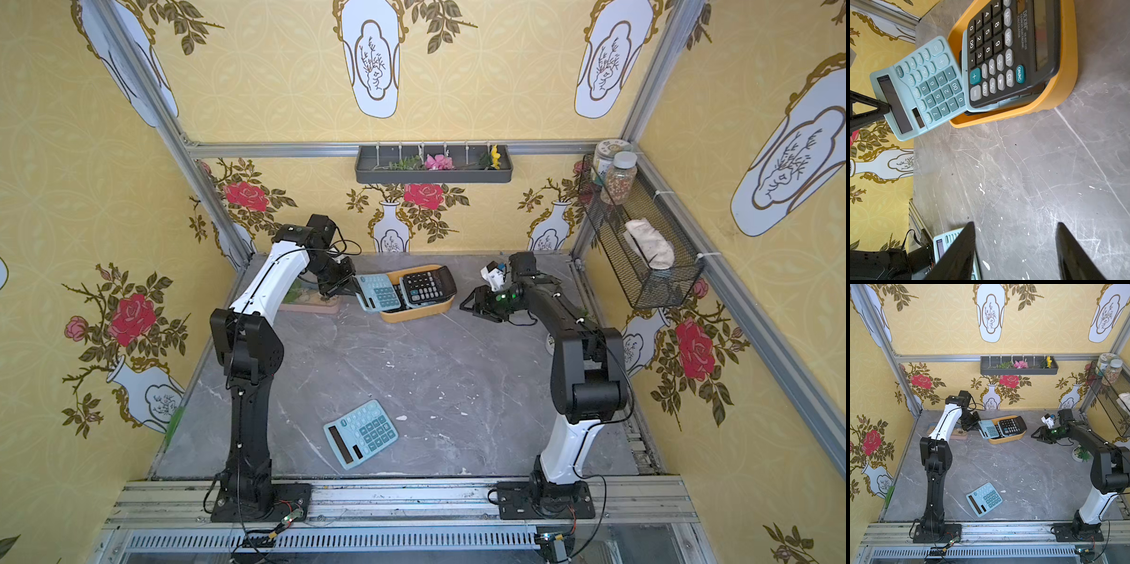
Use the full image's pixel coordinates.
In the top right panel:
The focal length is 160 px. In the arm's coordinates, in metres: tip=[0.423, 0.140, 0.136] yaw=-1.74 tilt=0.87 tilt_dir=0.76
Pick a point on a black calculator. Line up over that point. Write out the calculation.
Black calculator: pixel (1002, 48)
Where the gripper would land: (1089, 187)
Gap right in the picture ≈ -0.069 m
Gap up in the picture ≈ 0.153 m
Picture right, in the arm's axes = (cos(yaw), sin(yaw)) = (cos(-1.74), sin(-1.74)) = (-0.168, -0.986)
Picture up, in the arm's axes = (-sin(yaw), cos(yaw)) = (0.986, -0.168)
Move = gap right × picture right + gap up × picture up = -0.069 × (-0.168, -0.986) + 0.153 × (0.986, -0.168) = (0.162, 0.042) m
Target = tip + move = (0.423, 0.140) + (0.162, 0.042) = (0.585, 0.182) m
Distance to move = √(0.162² + 0.042²) = 0.167 m
Lined up before the move (within 0.02 m)? 0.167 ≥ 0.02, so no
